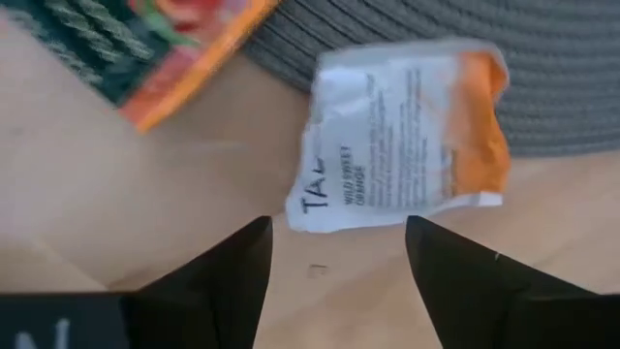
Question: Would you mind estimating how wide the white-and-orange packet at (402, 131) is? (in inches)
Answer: The white-and-orange packet at (402, 131) is roughly 2.7 in across.

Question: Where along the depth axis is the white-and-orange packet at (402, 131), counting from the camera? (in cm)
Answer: Measured from the camera, the white-and-orange packet at (402, 131) is 10.3 cm away.

